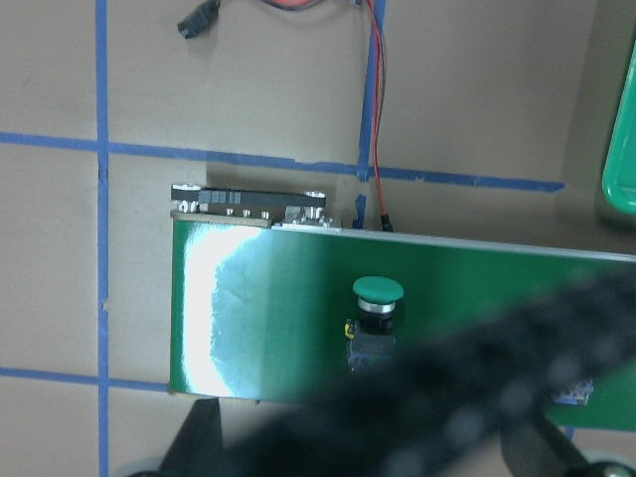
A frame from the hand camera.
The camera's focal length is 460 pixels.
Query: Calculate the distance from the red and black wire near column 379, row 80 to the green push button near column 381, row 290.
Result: The distance from the red and black wire near column 379, row 80 to the green push button near column 381, row 290 is 7.4 in.
